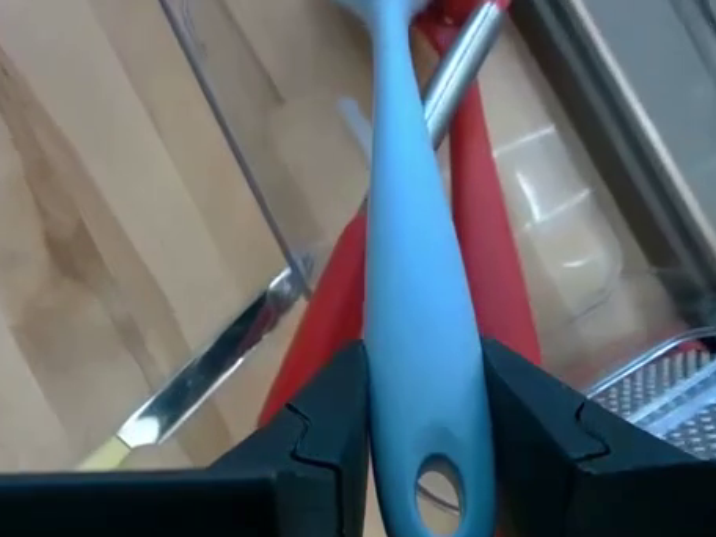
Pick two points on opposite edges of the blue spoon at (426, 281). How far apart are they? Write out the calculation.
Actual size: about 2.0 cm
Edge pixels: (367, 287), (465, 278)
Apparent size = sqrt((465 - 367)^2 + (287 - 278)^2) = 98 px
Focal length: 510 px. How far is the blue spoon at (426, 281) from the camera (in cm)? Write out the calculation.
Depth = focal length * actual size / apparent size = 510 * 2.0 / 98 = 10.4 cm
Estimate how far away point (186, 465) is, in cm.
21.0
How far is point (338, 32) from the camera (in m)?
0.246
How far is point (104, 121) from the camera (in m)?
0.222
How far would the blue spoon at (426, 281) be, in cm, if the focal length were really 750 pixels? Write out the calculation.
Depth = focal length * actual size / apparent size = 750 * 2.0 / 98 = 15.3 cm
